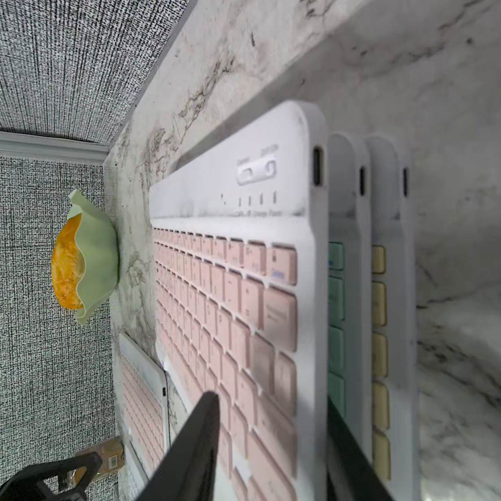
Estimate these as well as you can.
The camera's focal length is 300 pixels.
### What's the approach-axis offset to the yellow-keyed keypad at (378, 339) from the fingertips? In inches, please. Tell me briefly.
Approximately 0.7 inches.

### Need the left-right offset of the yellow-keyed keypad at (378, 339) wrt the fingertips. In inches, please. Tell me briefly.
1.6 inches right.

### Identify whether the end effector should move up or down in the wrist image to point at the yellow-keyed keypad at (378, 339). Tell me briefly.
Up.

